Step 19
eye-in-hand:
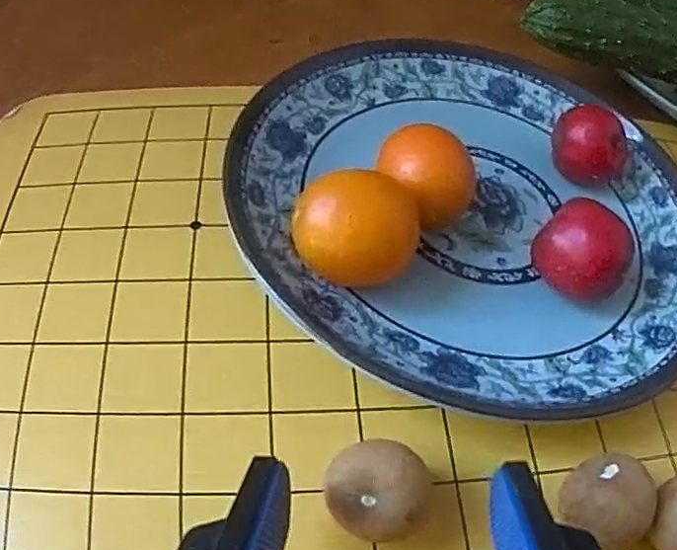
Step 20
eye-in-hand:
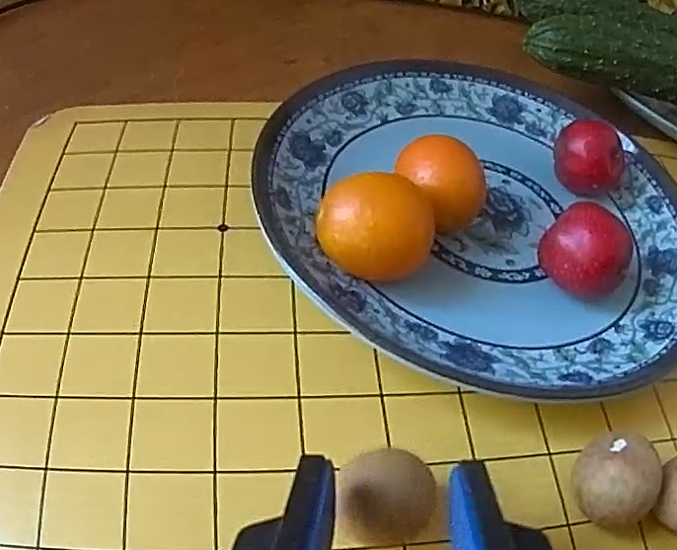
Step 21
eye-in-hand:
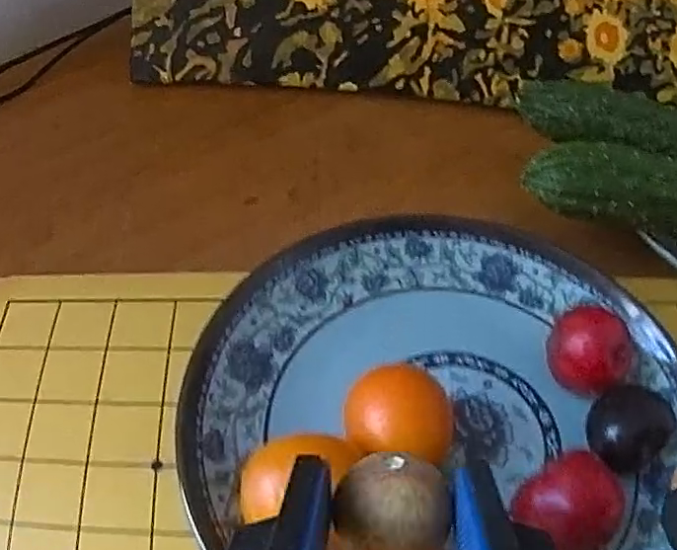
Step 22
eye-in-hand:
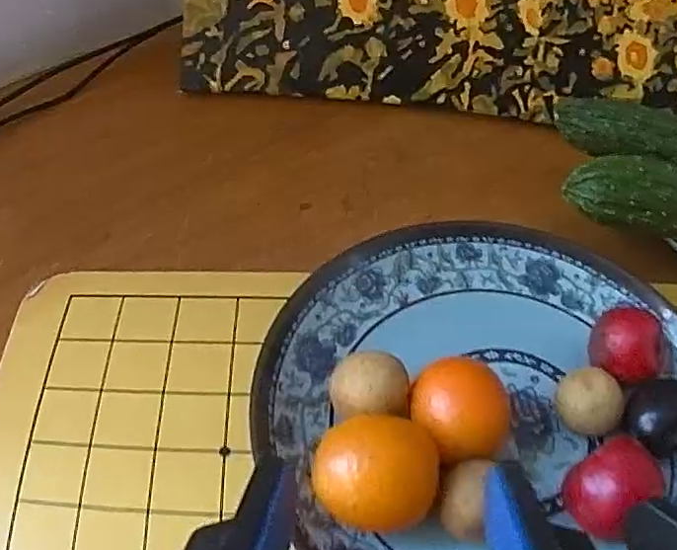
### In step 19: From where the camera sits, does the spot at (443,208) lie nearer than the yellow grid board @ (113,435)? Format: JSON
{"value": false}

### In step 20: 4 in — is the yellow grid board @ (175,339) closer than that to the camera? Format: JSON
{"value": false}

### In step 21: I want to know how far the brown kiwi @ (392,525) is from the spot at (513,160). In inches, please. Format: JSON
{"value_in": 9.4}

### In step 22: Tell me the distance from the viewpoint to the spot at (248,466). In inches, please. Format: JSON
{"value_in": 7.2}

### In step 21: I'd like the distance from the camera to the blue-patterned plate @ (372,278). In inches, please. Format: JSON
{"value_in": 8.7}

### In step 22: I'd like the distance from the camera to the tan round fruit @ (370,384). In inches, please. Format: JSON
{"value_in": 6.8}

